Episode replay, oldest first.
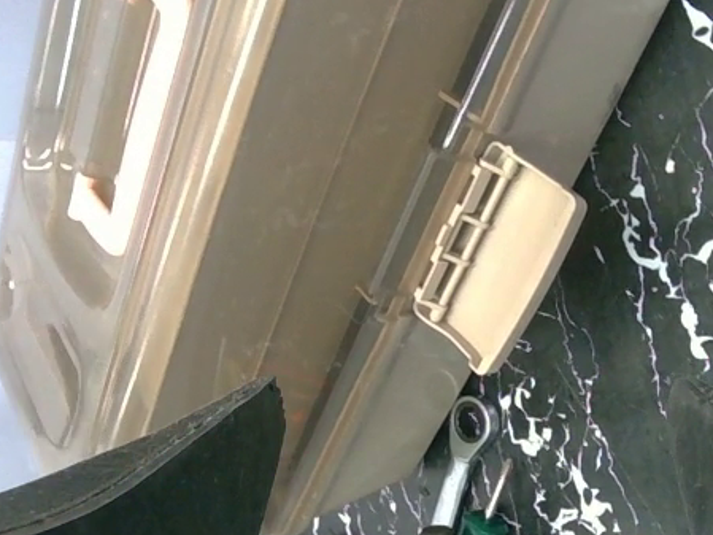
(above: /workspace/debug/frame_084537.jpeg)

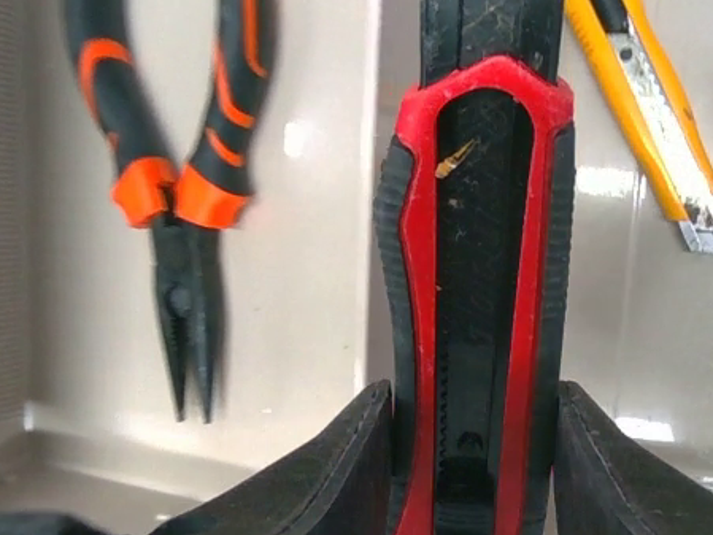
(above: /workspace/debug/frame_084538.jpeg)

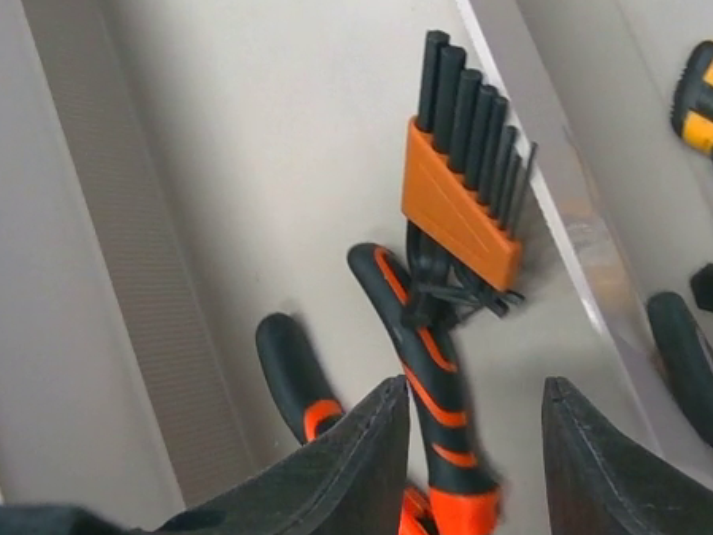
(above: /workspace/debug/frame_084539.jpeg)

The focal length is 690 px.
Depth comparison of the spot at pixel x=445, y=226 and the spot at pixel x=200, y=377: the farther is the spot at pixel x=200, y=377.
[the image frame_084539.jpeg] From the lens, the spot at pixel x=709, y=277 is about 26.8 cm away.
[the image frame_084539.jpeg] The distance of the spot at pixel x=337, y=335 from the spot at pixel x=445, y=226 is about 6.7 cm.
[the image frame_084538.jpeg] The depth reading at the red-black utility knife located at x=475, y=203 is 11.2 cm.
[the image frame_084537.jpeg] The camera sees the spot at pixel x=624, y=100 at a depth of 34.9 cm.
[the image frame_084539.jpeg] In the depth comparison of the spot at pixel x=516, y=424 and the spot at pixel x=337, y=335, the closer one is the spot at pixel x=516, y=424.
